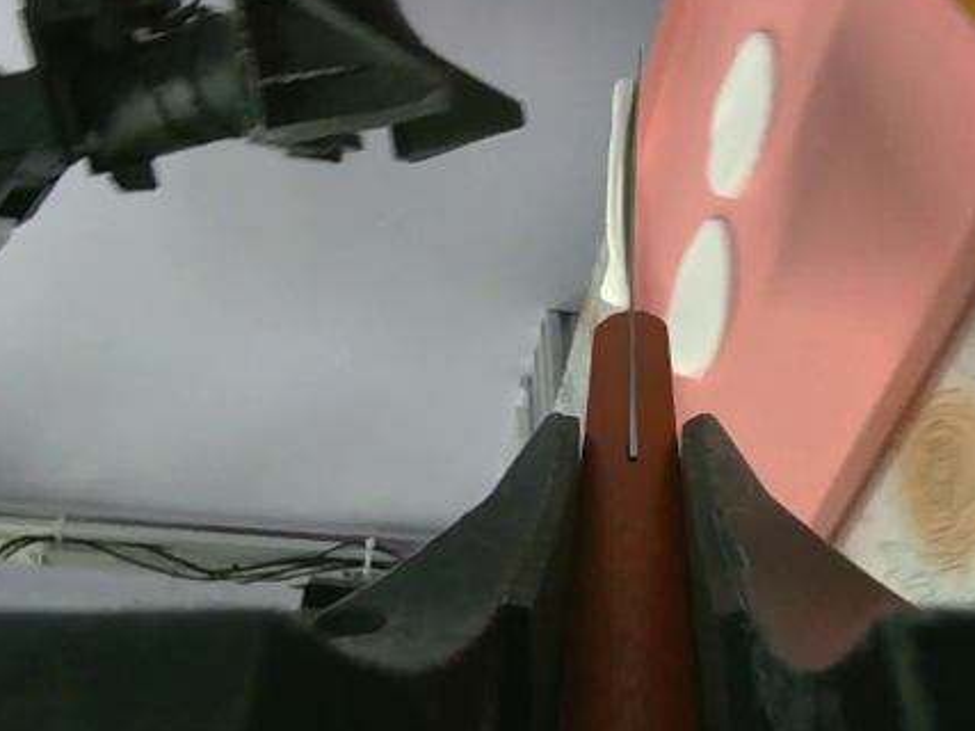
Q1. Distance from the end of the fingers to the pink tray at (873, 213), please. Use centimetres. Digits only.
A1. 13.8

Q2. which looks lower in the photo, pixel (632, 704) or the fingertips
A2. pixel (632, 704)

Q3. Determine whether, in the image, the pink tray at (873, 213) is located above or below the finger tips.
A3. above

